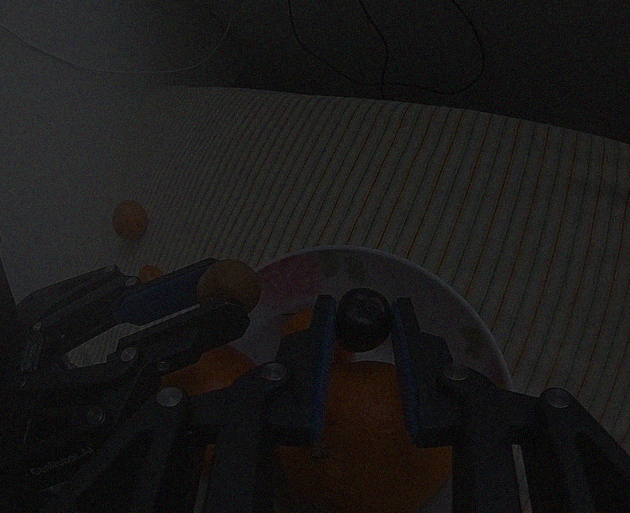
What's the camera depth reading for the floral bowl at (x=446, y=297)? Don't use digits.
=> five inches
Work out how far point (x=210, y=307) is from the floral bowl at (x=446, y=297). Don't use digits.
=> four inches
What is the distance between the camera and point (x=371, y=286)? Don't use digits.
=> six inches
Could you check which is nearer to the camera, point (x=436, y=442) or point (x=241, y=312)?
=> point (x=436, y=442)
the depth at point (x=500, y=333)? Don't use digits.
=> six inches
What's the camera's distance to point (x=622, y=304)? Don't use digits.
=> five inches
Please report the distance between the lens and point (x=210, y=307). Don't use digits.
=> five inches
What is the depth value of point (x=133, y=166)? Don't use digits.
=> fourteen inches
